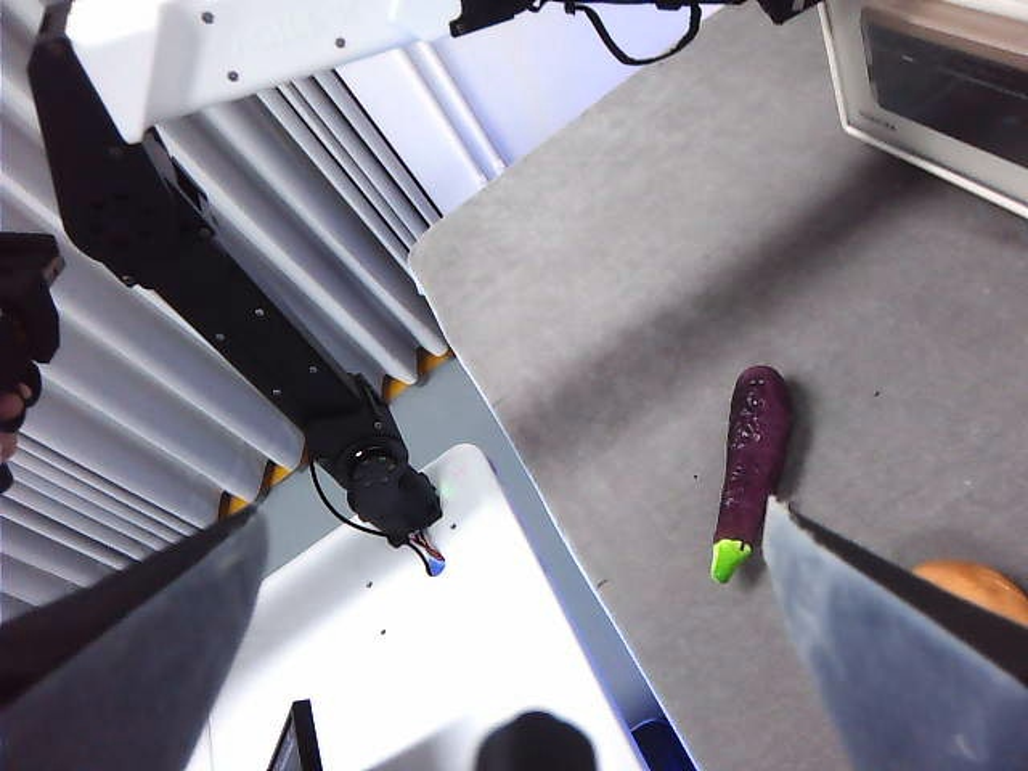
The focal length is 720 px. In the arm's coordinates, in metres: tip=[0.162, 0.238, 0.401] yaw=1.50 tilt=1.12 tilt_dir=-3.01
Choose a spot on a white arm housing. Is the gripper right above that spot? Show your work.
White arm housing: at (241, 40)
Going straight down, the gripper lands: below the image
Gap right in the image ≈ -0.147 m
Gap up in the image ≈ 0.294 m
Image right, in the arm's axes = (cos(yaw), sin(yaw)) = (cos(1.50), sin(1.50)) = (0.071, 0.997)
Image up, in the arm's axes = (-sin(yaw), cos(yaw)) = (-0.997, 0.071)
Move = gap right · image right + gap up · image up = -0.147 · (0.071, 0.997) + 0.294 · (-0.997, 0.071) = (-0.304, -0.126) m
Target = tip + move = (0.162, 0.238) + (-0.304, -0.126) = (-0.142, 0.112) m
Length of the move = √((-0.304)² + (-0.126)²) = 0.329 m
Lined up (within 0.02 m)? 0.329 ≥ 0.02, so no
